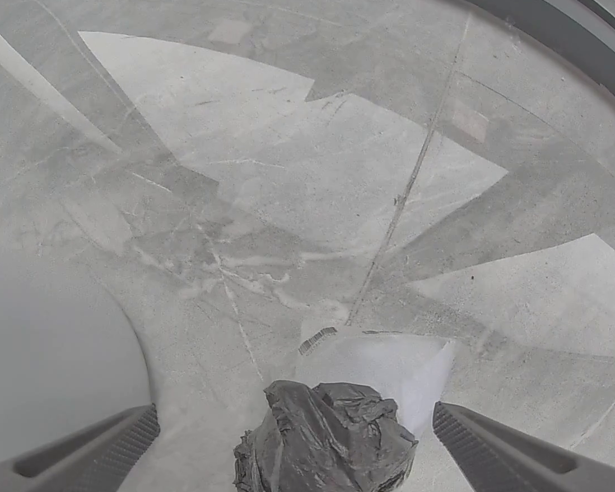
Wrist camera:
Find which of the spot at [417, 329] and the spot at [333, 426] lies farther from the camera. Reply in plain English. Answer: I'd go with the spot at [417, 329].
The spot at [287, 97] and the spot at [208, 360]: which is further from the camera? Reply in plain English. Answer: The spot at [287, 97] is deeper.
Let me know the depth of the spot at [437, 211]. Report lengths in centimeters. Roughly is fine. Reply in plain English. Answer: 19 centimeters from the camera.
